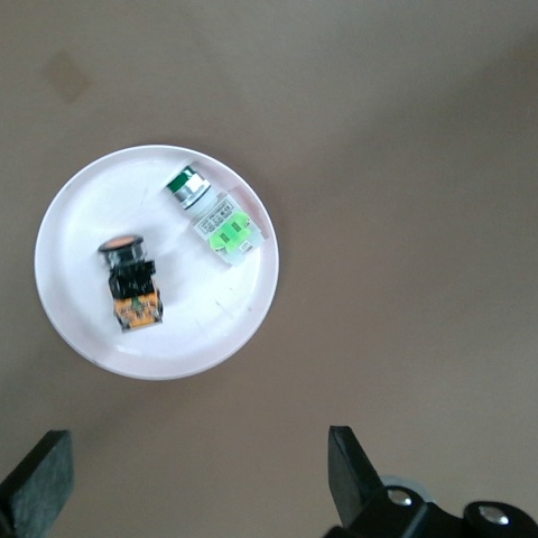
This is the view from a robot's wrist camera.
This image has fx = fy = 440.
Lining the jaws up with the plate at pixel x=193, y=325 requires a translation of 2 centimeters left and 0 centimeters up.
Measured against the claw, the orange switch at pixel x=129, y=283 lies left.
According to the wrist camera, the orange switch at pixel x=129, y=283 sits relative to the claw's center line at 4 centimeters up.
The gripper's remaining advance to be level with the plate at pixel x=193, y=325 is 20 centimeters.
Straight-line range from the fingertips to the green switch at pixel x=213, y=215: 19 centimeters.
The distance between the lens and the orange switch at pixel x=129, y=283 is 32 centimeters.
